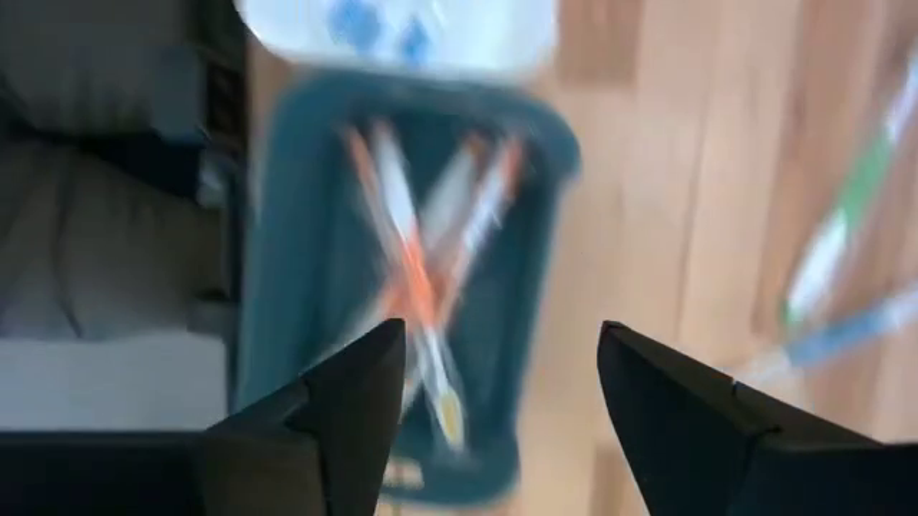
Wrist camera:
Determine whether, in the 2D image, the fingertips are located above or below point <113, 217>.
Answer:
below
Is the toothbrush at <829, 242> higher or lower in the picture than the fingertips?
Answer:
higher
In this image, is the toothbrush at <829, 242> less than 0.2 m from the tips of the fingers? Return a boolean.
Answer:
false
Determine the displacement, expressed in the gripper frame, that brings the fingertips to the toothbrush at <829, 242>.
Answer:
0.213 m right, 0.032 m down and 0.168 m forward
